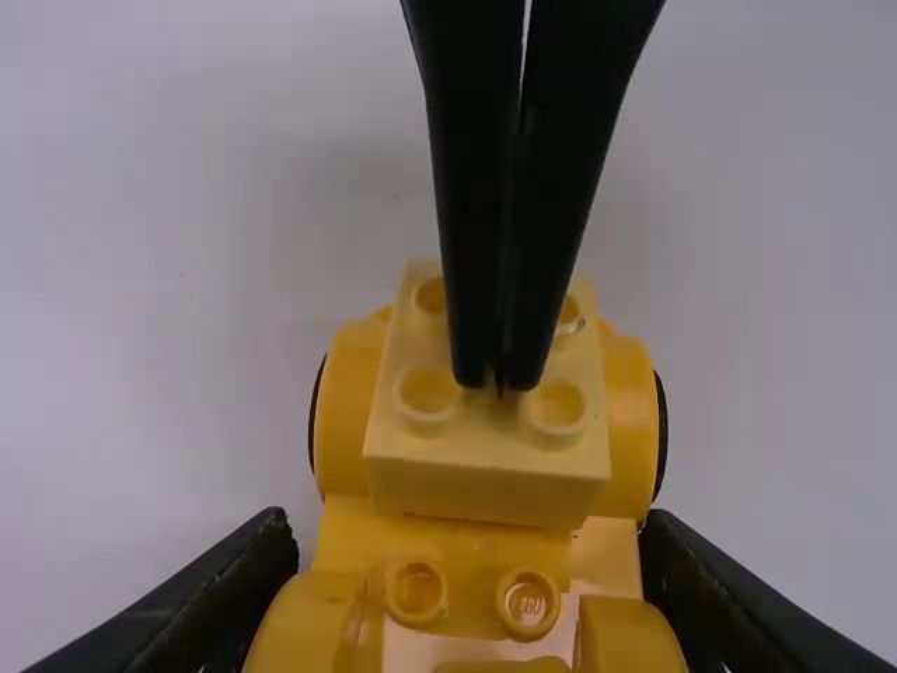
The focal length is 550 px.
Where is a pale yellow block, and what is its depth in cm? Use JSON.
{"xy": [484, 484], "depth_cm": 7.5}
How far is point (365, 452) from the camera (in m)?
0.074
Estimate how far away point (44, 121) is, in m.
0.191
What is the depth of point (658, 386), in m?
0.097
